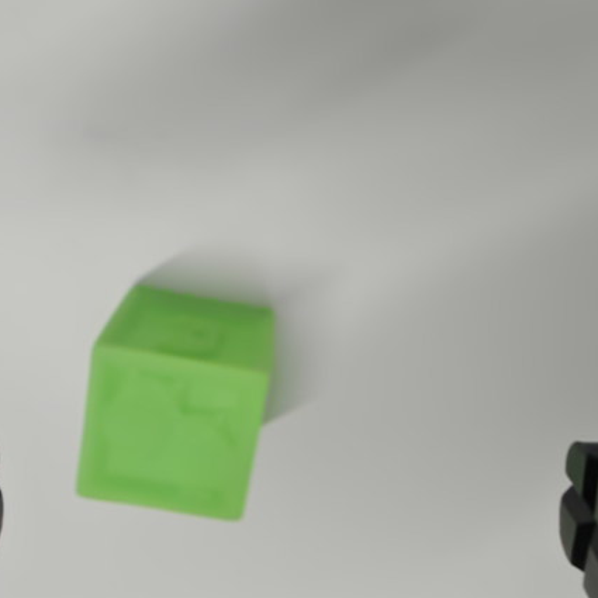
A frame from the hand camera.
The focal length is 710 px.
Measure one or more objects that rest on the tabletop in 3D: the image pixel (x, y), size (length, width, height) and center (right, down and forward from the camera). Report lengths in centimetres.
- green cube: [177, 393], [5.7, 5.5, 5.3], [-4.0, 3.3, 25.4] cm

